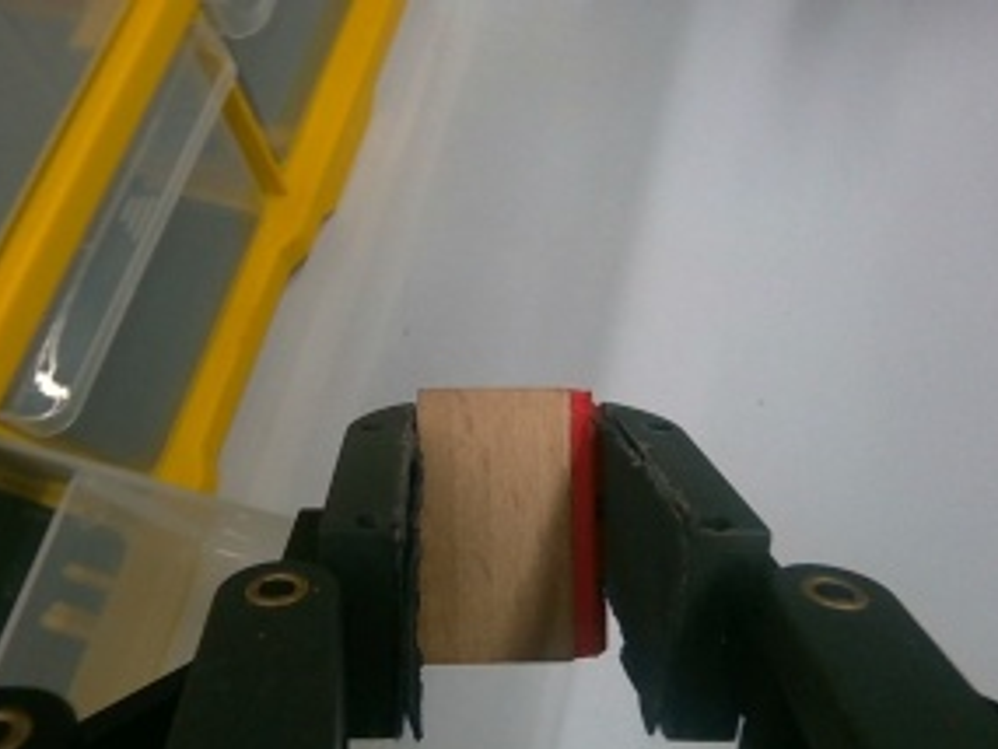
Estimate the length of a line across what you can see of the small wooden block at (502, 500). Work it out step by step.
Actual size ≈ 3.3 cm
Opposite edges: (502, 390), (502, 659)
Apparent size = 659 − 390 = 269 px
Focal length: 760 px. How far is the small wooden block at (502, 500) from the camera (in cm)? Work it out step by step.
Distance = focal length × actual size / apparent size = 760 × 3.3 / 269 = 9.3 cm
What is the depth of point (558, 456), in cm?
9.5
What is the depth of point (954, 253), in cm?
27.1
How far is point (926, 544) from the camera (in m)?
0.239
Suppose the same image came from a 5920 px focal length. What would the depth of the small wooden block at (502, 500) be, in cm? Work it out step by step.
Distance = focal length × actual size / apparent size = 5920 × 3.3 / 269 = 72.6 cm
